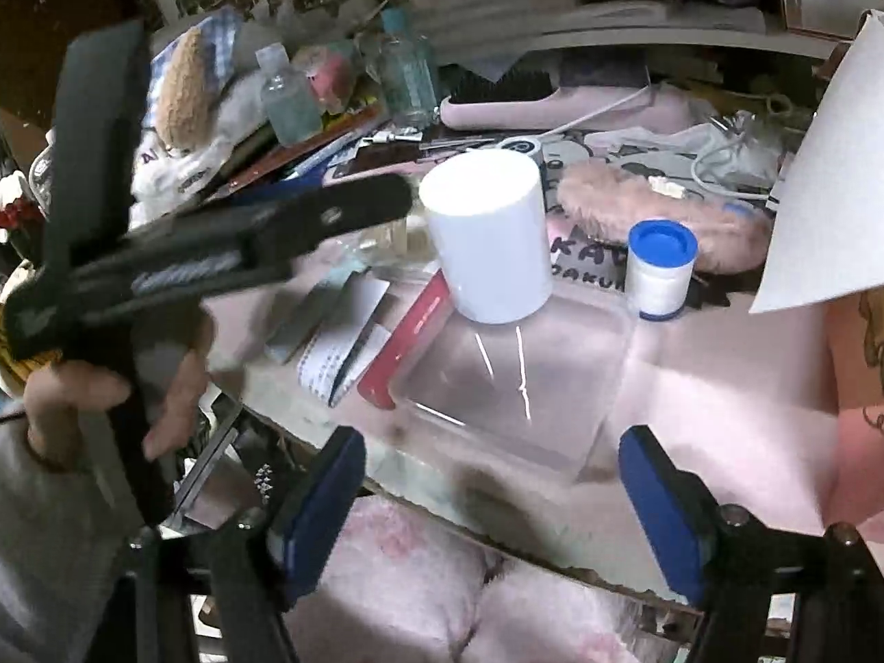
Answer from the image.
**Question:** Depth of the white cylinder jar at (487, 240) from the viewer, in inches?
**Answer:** 4.9 inches.

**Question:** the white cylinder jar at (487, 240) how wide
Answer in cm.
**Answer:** 3.7 centimeters.

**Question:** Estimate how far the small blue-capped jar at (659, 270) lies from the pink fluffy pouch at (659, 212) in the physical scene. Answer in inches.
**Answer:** 1.5 inches.

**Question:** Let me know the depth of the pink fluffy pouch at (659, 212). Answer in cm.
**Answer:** 17.6 centimeters.

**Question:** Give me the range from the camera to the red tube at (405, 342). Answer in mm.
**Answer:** 170 millimeters.

